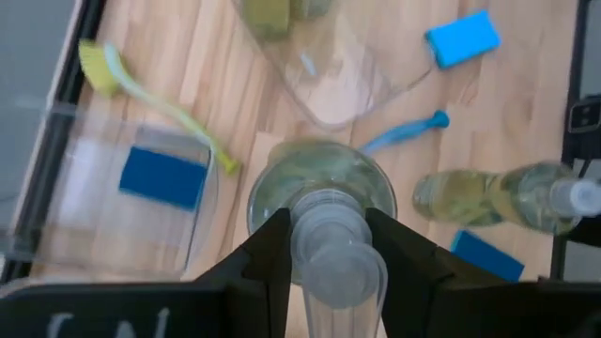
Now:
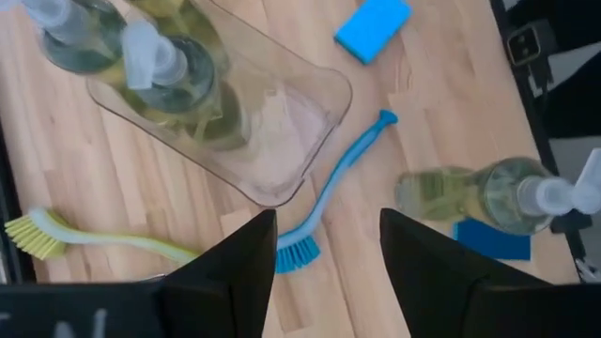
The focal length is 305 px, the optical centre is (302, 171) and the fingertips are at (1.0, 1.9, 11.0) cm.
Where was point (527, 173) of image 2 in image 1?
[560, 175]
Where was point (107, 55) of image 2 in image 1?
out of view
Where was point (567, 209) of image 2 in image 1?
[597, 211]
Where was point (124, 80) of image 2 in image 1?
out of view
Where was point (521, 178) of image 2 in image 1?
[555, 179]
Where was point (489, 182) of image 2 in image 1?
[526, 178]
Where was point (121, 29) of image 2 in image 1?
out of view
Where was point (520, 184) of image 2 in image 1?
[554, 184]
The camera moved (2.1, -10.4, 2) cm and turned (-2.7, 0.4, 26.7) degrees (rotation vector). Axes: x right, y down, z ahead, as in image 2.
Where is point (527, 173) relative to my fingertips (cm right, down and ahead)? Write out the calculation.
Same point in image 1: (560, 175)
Lens distortion: small
Without the rotation = (560, 175) rotated by (2.7, -0.4, -26.7) degrees = (530, 45)
Shift in y = 45 - 173 = -128 px
Pixels from centre = 45 - 171 = -126 px
Depth = (focal length · move down - pixels from centre · move ahead) / shift = (305 · (-10.4) - (-126) · 2) / (-128) = (-3172 - (-252)) / (-128) = -2920 / (-128) = 22.8 cm
Right of the camera ≈ 17.0 cm
Down from the camera ≈ 0.1 cm
Offset = (right, down, depth) - fingertips = (17.0, 0.1, 22.8) - (1.0, 1.9, 11.0) = (16.0, -1.8, 11.8) cm
If I closed now, would that point be between the fingertips? no
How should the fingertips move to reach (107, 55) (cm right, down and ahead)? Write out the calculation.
Same point in image 1: out of view, so can't triangulate
Depth by eye ≈ 22.7 cm
Right of the camera ≈ -14.7 cm
Down from the camera ≈ -8.8 cm
Offset = (right, down, depth) - fingertips = (-14.7, -8.8, 22.7) - (1.0, 1.9, 11.0) = (-15.7, -10.7, 11.7) cm
If I closed now, would that point be between the fingertips? no
